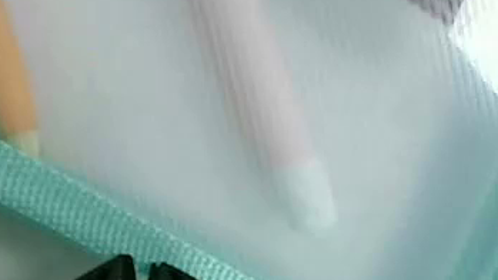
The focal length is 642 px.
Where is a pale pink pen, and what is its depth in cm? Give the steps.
Location: (243, 50)
Edge pixels: (211, 56), (273, 34)
Apparent span = sqrt((273 - 211)^2 + (56 - 34)^2) = 66 px
True span: about 1.7 cm
Depth = focal length * true span / apparent span = 642 * 1.7 / 66 = 16.5 cm
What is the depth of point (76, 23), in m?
0.156
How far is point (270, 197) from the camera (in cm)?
15.3
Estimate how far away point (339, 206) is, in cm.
15.9
